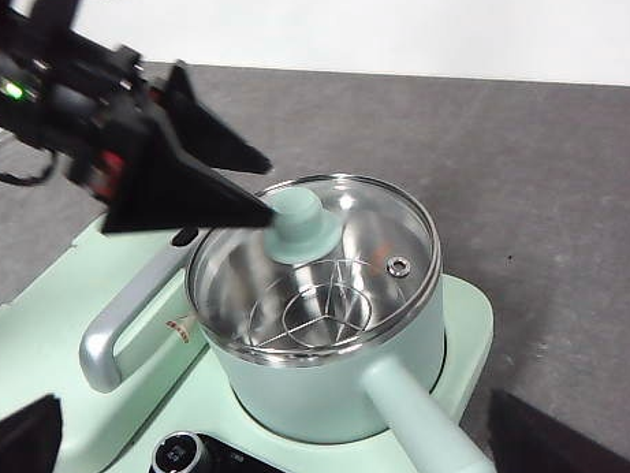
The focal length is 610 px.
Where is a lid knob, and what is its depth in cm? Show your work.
Position in the image: (305, 233)
Endpoints: (303, 187), (303, 261)
Size in the image = 261 − 187 = 74 px
Actual size ≈ 4.3 cm
Depth = focal length × actual size ÷ size in the image = 610 × 4.3 ÷ 74 = 35.4 cm
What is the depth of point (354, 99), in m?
0.79
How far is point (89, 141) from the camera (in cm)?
30.2
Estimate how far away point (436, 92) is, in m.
0.75
